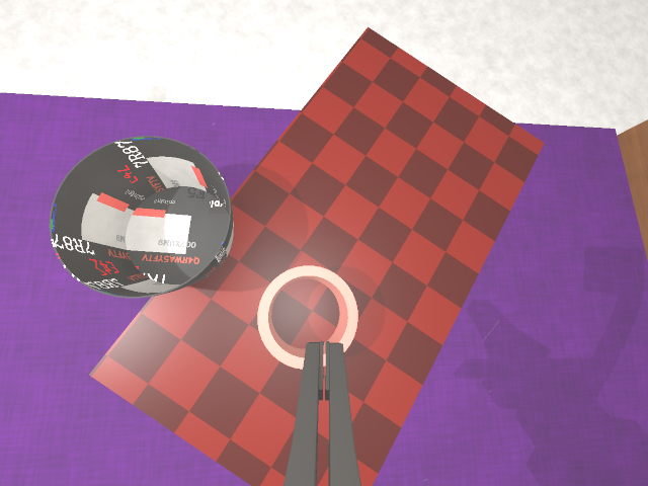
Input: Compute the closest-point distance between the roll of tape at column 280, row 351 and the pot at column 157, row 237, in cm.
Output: 5.0
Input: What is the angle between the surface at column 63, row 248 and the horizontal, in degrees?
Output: 84
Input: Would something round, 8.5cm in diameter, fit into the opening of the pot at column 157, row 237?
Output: yes
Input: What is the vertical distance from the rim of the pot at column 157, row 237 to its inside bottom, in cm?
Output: 7.8
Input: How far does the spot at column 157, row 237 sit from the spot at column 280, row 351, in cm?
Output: 18.1
